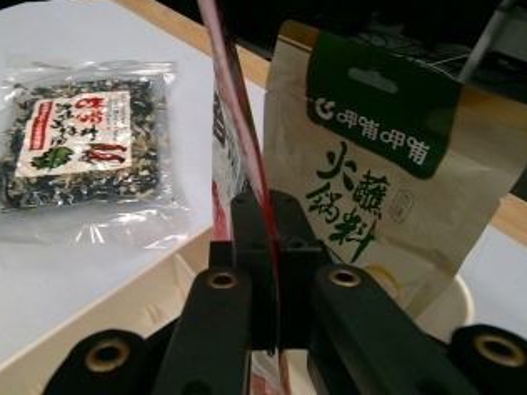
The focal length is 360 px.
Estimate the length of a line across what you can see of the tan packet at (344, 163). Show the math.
Actual size ≈ 12.3 cm
Opposite edges: (264, 133), (489, 218)
Apparent size = √((489 − 264)² + (218 − 133)²) = 241 px
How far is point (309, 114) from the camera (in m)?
0.19
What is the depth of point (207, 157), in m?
0.36
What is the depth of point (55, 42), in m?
0.49
